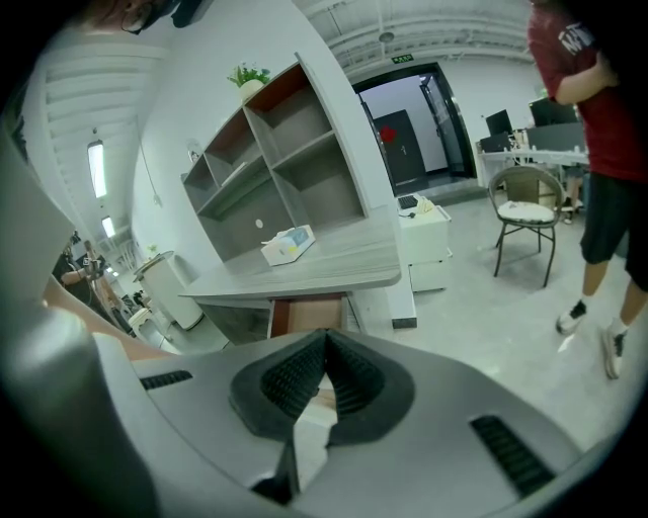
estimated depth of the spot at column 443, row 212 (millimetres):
710
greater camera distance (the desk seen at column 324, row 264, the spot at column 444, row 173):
spot at column 444, row 173
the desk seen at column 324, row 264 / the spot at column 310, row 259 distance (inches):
2
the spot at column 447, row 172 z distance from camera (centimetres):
263
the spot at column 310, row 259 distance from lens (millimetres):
309
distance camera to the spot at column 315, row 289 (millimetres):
208
